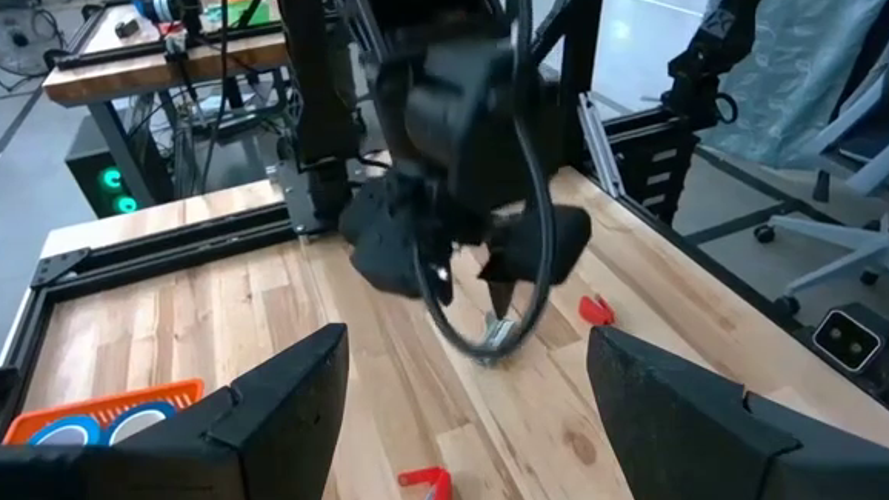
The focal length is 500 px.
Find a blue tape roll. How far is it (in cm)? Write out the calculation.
Pixel: (76, 430)
Endpoints: (40, 430), (100, 430)
Apparent size = 100 - 40 = 60 px
Real size ≈ 5.1 cm
Depth = focal length * real size / apparent size = 500 * 5.1 / 60 = 42.5 cm
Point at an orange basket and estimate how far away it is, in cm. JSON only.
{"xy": [137, 397], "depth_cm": 42.1}
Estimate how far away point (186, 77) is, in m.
1.472
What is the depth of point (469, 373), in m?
0.482
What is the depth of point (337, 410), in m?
0.097
